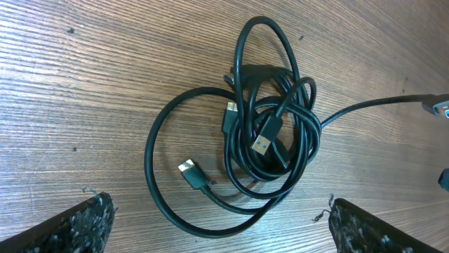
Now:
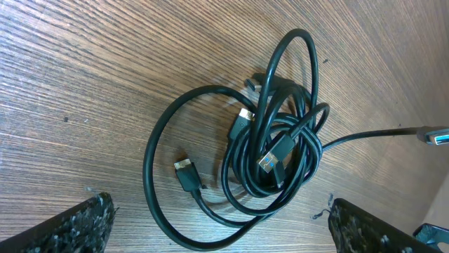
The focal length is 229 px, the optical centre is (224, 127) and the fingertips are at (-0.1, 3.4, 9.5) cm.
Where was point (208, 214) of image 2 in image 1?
[222, 206]
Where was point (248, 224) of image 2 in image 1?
[264, 207]
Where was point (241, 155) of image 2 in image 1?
[237, 145]
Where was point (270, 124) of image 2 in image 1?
[252, 109]
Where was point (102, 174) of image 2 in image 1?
[117, 189]
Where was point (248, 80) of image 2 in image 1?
[225, 75]
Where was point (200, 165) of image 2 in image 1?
[203, 163]
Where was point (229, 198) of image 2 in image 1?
[238, 187]
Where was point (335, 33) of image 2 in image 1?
[303, 9]
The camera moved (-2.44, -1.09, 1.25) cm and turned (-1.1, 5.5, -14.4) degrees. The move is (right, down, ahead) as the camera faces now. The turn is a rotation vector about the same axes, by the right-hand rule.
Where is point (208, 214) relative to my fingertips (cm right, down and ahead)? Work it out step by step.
Match in image 1: (222, 206)
Lens distortion: small
Without the rotation = (222, 206) rotated by (1.1, -5.5, 14.4) degrees = (181, 196)
Parallax in x = 181 - 208 = -27 px
Pixels from centre = 181 - 224 = -43 px
Depth = (focal length × move right - pixels from centre × move ahead) / parallax = (229 × (-2.44) - (-43) × 1.25) / (-27) = (-558.76 - (-53.75)) / (-27) = -505.01 / (-27) = 18.7 cm
Right of the camera = (x - centre x) × depth / focal length = (208 - 224) × 18.7 / 229 = -1.3 cm
Down from the camera = (y - centre y) × depth / focal length = (214 - 127) × 18.7 / 229 = 7.1 cm
Offset = (right, down, depth) - fingertips = (-1.3, 7.1, 18.7) - (-0.1, 3.4, 9.5) = (-1.2, 3.7, 9.2) cm
Would the fingertips close on that exact spot? no
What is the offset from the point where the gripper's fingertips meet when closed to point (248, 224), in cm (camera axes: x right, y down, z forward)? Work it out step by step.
Match in image 1: (264, 207)
Lens distortion: small
Without the rotation = (264, 207) rotated by (1.1, -5.5, 14.4) degrees = (221, 206)
Parallax in x = 221 - 248 = -27 px
Pixels from centre = 221 - 224 = -3 px
Depth = (focal length × move right - pixels from centre × move ahead) / parallax = (229 × (-2.44) - (-3) × 1.25) / (-27) = (-558.76 - (-3.75)) / (-27) = -555.01 / (-27) = 20.6 cm
Right of the camera = (x - centre x) × depth / focal length = (248 - 224) × 20.6 / 229 = 2.2 cm
Down from the camera = (y - centre y) × depth / focal length = (224 - 127) × 20.6 / 229 = 8.7 cm
Offset = (right, down, depth) - fingertips = (2.2, 8.7, 20.6) - (-0.1, 3.4, 9.5) = (2.3, 5.3, 11.1) cm
Would the fingertips close on that exact spot? no
